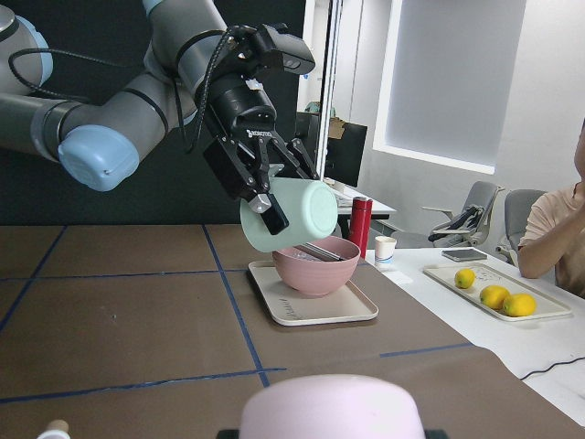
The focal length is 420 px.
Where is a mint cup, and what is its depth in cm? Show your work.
Location: (307, 201)
Edges: (280, 177), (296, 244)
Apparent size = √((296 - 280)² + (244 - 177)²) = 69 px
Real size ≈ 7.9 cm
Distance from the camera = focal length × real size / apparent size = 420 × 7.9 / 69 = 48.1 cm
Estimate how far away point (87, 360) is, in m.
0.634
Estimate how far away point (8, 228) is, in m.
1.190
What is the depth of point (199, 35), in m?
0.484
